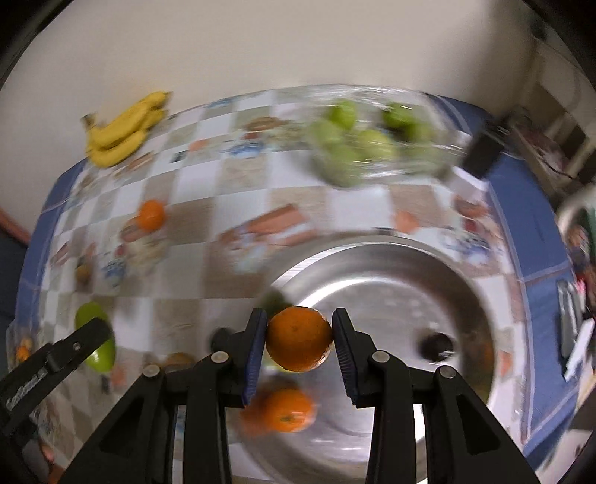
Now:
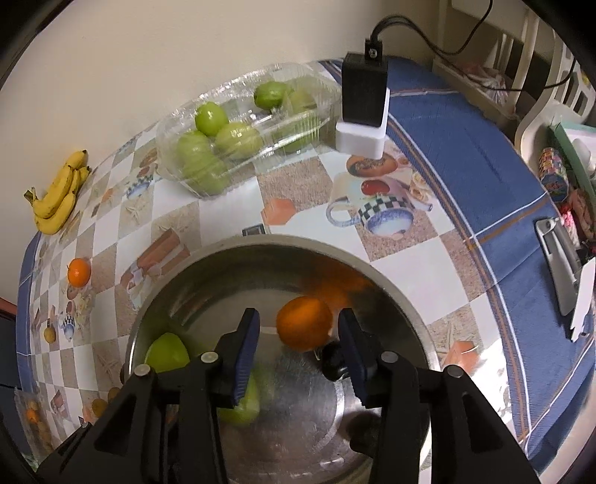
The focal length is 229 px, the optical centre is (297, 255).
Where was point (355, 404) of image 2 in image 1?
hidden
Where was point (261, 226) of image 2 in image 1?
[391, 230]
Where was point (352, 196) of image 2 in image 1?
[455, 227]
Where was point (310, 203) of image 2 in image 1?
[426, 223]
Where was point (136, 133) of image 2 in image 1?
[234, 95]
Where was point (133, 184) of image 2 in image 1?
[237, 145]
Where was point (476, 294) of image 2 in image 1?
[518, 321]
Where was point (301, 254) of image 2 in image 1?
[433, 262]
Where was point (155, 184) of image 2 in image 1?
[272, 153]
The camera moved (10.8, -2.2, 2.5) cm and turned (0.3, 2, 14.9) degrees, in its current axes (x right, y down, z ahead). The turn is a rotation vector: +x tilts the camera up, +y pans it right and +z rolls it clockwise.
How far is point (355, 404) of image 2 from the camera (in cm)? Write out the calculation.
Same point in image 1: hidden, so can't triangulate
Depth ≈ 13.4 cm
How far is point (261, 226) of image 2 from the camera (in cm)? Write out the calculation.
Same point in image 1: (391, 230)
Lens distortion: too large to triangulate
Depth ≈ 19.6 cm
